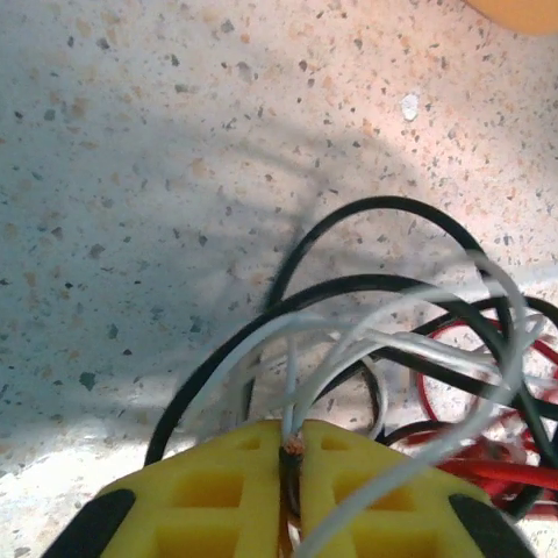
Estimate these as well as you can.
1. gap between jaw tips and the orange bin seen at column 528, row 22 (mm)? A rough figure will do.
138 mm
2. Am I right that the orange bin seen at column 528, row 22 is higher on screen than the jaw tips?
yes
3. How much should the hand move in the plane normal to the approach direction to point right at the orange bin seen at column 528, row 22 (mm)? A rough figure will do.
right by 70 mm and up by 80 mm
